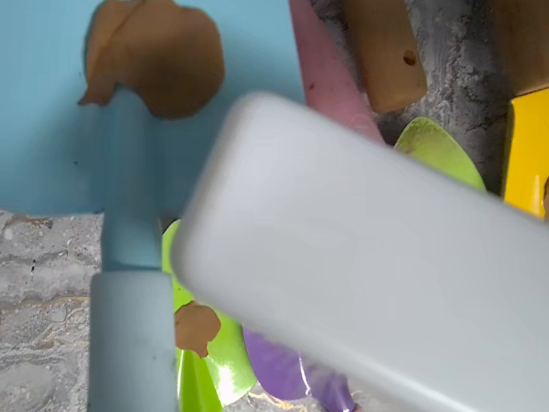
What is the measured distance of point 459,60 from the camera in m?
0.259

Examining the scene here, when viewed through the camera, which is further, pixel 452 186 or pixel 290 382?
pixel 290 382

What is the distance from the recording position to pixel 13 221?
186 millimetres

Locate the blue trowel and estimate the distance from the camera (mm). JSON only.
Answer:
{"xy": [44, 56], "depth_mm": 84}

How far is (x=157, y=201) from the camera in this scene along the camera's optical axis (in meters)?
0.091

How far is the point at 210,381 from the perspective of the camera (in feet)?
0.729

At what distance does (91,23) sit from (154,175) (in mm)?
33

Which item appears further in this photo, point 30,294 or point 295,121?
point 30,294

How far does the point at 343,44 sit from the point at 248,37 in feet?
0.485

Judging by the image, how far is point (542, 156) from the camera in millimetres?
263

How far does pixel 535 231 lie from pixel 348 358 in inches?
1.33

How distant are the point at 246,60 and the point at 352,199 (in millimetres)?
43

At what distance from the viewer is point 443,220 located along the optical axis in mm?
75

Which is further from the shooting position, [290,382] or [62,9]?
[290,382]

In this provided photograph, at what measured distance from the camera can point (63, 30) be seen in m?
0.086

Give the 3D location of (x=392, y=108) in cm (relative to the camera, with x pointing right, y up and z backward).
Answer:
(4.7, 3.9, -21.8)

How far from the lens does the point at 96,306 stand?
78mm

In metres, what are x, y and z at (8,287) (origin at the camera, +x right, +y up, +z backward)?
(-0.133, -0.037, -0.186)
